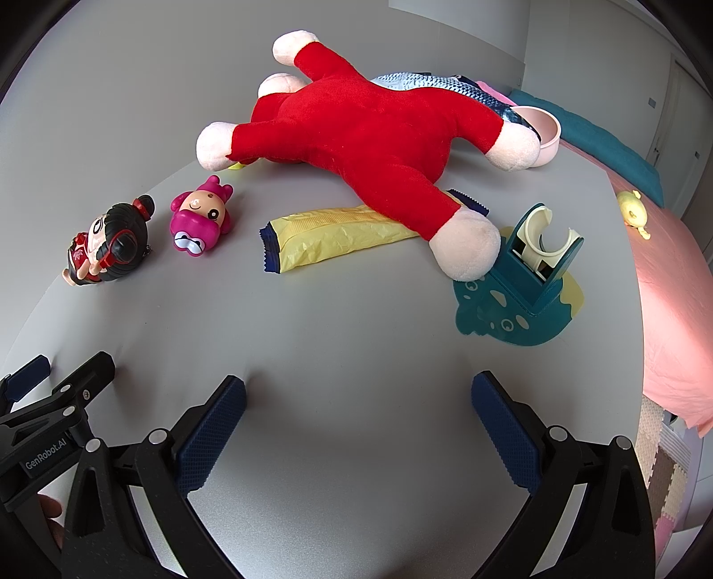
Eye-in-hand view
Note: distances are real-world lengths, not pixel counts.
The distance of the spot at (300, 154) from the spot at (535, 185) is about 9 inches.
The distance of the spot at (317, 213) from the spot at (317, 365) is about 3 inches.
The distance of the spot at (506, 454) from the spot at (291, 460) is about 3 inches.
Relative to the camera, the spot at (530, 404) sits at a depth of 4 inches.
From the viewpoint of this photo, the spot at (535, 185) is 9 inches away.
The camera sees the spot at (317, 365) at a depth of 4 inches.
